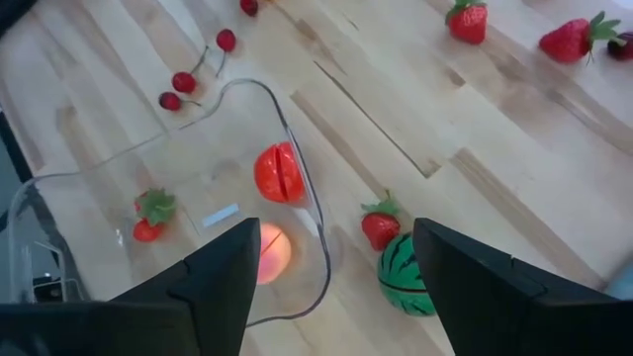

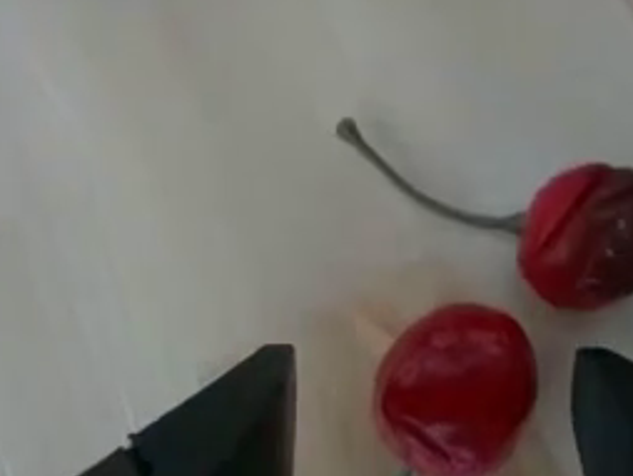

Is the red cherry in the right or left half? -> Right
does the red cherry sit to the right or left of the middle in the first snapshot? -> Left
